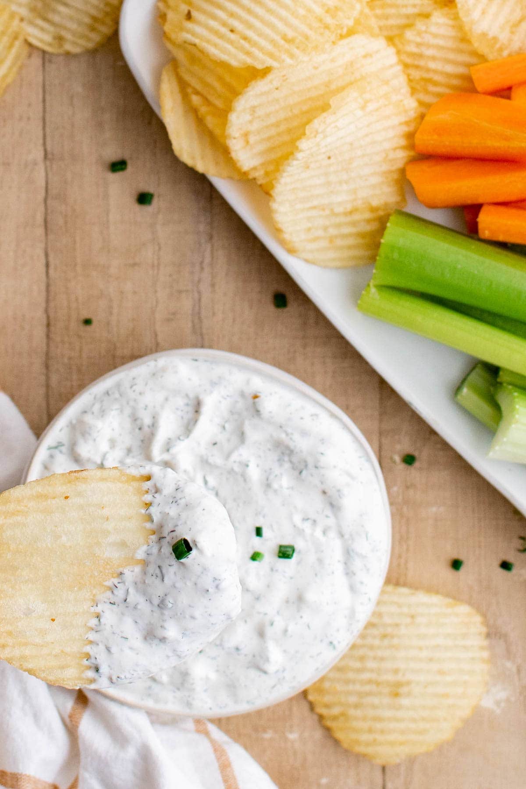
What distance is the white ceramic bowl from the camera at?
Its depth is about 34.3 cm.

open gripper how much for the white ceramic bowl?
11.0 cm or so.

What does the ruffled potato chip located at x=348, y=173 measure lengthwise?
I'd guess 6.5 cm.

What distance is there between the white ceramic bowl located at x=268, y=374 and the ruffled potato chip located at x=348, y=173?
approx 6.5 cm

